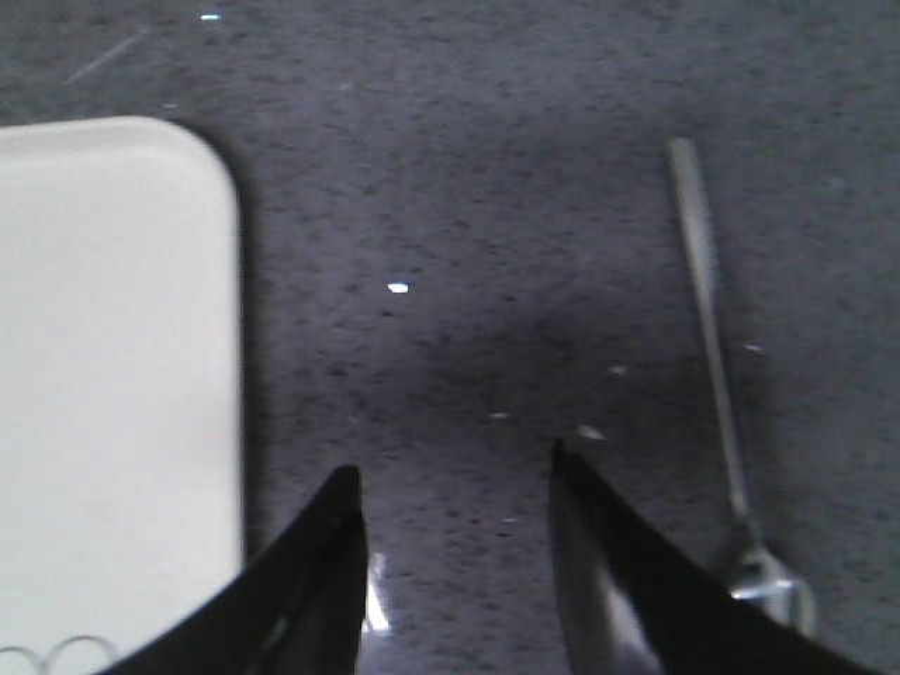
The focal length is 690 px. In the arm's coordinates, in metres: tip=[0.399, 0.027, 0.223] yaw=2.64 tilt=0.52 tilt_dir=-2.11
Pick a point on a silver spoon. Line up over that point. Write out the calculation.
Silver spoon: at (715, 362)
Where the gripper would land: (454, 475)
Gap right in the picture ≈ 0.087 m
Gap up in the picture ≈ 0.035 m
Picture right, in the arm's axes = (cos(yaw), sin(yaw)) = (cos(2.64), sin(2.64)) = (-0.877, 0.481)
Picture up, in the arm's axes = (-sin(yaw), cos(yaw)) = (-0.481, -0.877)
Move = gap right × picture right + gap up × picture up = 0.087 × (-0.877, 0.481) + 0.035 × (-0.481, -0.877) = (-0.093, 0.011) m
Goal = tip + move = (0.399, 0.027) + (-0.093, 0.011) = (0.306, 0.038) m
Length of the move = √((-0.093)² + 0.011²) = 0.094 m
Already lined up (within 0.02 m)? 0.094 ≥ 0.02, so no
